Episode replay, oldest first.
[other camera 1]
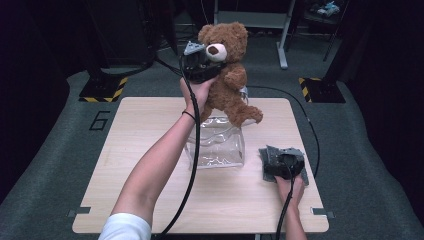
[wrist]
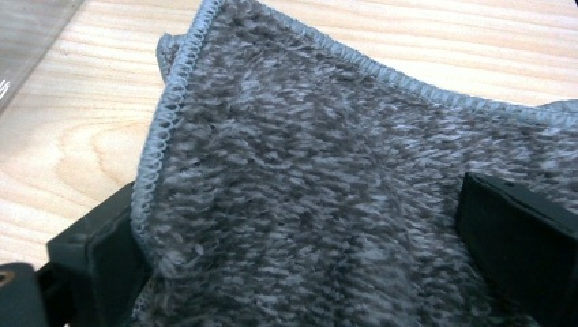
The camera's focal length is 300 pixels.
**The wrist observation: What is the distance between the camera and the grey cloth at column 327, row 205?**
7.3 cm

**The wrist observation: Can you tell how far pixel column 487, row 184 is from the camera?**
7.1 cm

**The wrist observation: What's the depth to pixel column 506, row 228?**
6.7 cm

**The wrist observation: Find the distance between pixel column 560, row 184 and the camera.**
8.2 cm

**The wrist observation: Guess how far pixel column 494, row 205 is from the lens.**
6.9 cm

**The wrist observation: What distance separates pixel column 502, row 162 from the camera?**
8.5 cm

